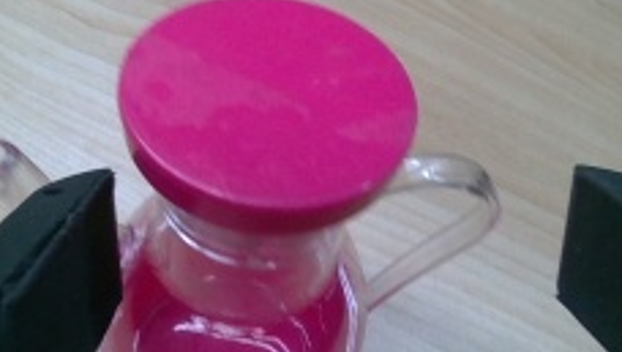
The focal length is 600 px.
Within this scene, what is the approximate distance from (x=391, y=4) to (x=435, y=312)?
16.2 centimetres

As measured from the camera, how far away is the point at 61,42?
0.24 meters

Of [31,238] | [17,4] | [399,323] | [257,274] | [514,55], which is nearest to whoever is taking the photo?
[31,238]

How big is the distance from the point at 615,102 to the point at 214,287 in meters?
0.25

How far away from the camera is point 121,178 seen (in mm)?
210

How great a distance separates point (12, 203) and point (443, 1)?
224 mm

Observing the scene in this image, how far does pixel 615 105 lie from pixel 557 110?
1.26 inches

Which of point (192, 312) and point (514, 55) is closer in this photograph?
point (192, 312)

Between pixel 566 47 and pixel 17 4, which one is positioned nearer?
pixel 17 4

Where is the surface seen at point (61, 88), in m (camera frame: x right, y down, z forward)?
(-0.098, -0.034, 0.228)

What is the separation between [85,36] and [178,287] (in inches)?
7.23

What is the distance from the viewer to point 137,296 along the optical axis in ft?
0.34

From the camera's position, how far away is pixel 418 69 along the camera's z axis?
0.889ft

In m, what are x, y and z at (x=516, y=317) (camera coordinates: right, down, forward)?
(0.070, 0.048, 0.206)

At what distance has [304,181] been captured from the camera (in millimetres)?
74

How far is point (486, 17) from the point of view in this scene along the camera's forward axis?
30.3cm

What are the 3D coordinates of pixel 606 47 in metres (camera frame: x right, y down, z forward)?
(0.150, -0.065, 0.305)

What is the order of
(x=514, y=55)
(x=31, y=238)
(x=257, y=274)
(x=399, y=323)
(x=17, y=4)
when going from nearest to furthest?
(x=31, y=238)
(x=257, y=274)
(x=399, y=323)
(x=17, y=4)
(x=514, y=55)

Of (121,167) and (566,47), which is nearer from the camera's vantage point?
(121,167)

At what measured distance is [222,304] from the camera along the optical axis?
0.10m

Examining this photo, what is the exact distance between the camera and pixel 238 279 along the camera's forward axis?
0.09 metres

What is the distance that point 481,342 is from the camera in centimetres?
19.9

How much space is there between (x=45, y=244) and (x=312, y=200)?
33 millimetres
